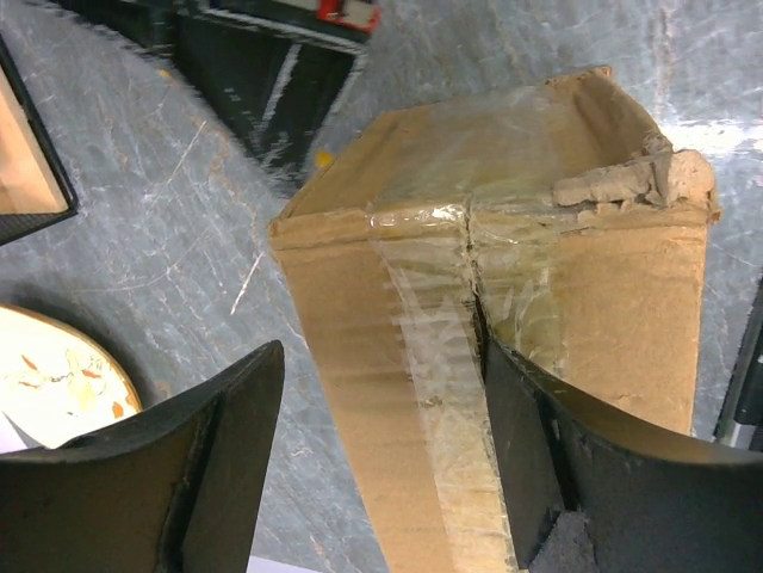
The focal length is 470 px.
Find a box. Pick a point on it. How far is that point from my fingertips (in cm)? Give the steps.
Where the fingertips would meet: at (383, 347), depth ~ 14.9 cm
Box: at (537, 217), depth ~ 11.6 cm
Ahead = object depth - fingertip depth = 11.6 - 14.9 = -3.3 cm
Right of the fingertips ~ 3.9 cm
Down from the fingertips ~ -3.6 cm
Distance = sqrt(ahead**2 + right**2 + down**2) = sqrt((-3.3)**2 + 3.9**2 + (-3.6)**2) = 6.2 cm
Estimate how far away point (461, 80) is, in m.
0.232
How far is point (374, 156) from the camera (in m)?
0.176
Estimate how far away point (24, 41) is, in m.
0.289
